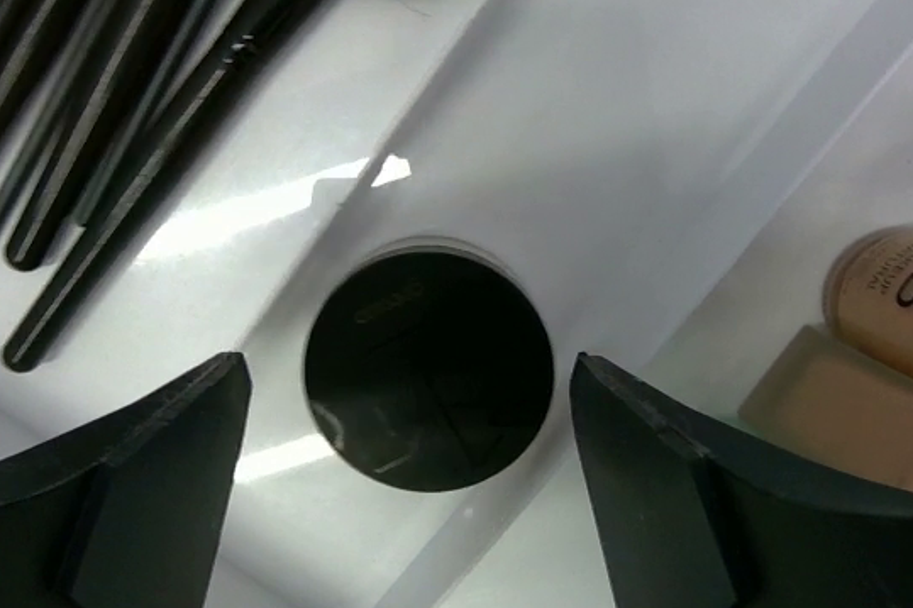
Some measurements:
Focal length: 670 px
For the next grasp on the tan bottle @ (x=891, y=285), shift left or shift right?

right

What distance along the pointing axis separates the jaws from the tan bottle @ (x=891, y=285)?

1.9cm

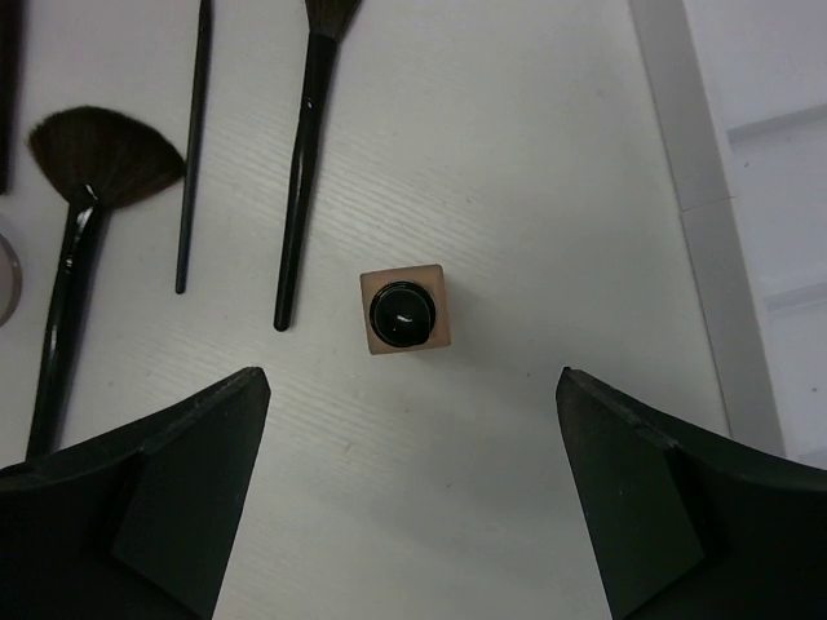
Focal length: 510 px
What distance along the pointing axis separates the jaws from the black cap @ (x=403, y=309)?

2.1cm

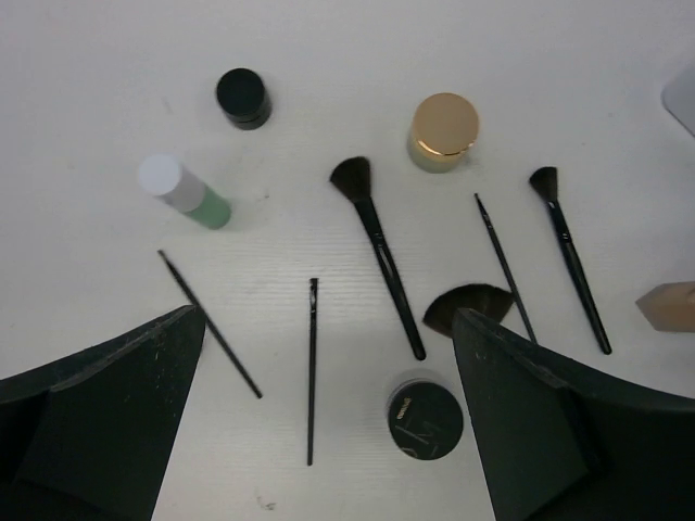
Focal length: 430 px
What distance along the pointing axis separates the jaws from the black pencil @ (x=187, y=290)?

14.5cm

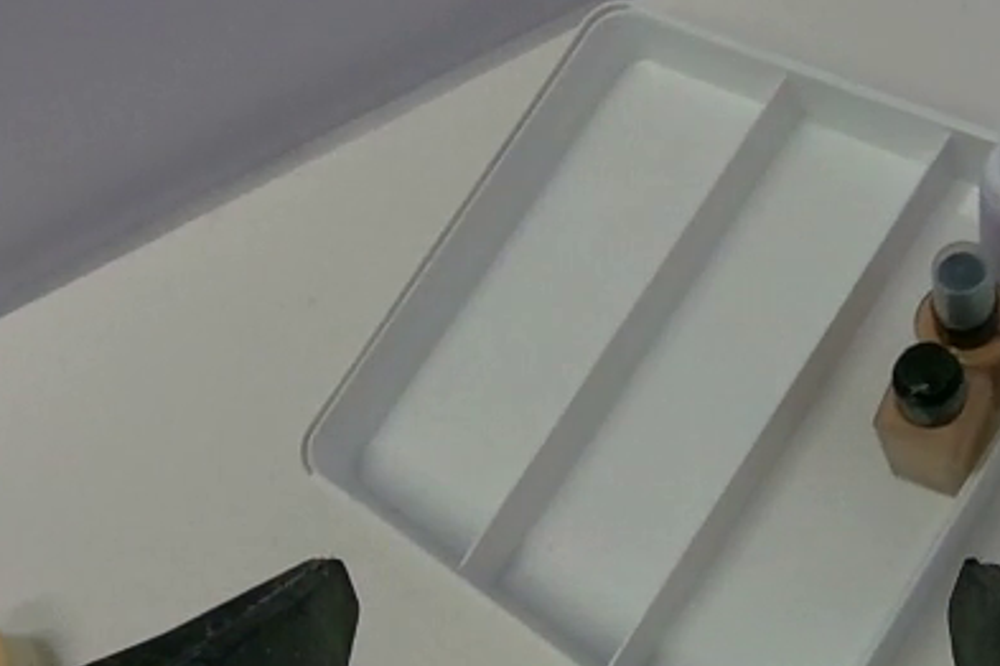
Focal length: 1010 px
What distance along the pointing axis separates the jaws from the white divided tray @ (x=611, y=400)?

22.8cm

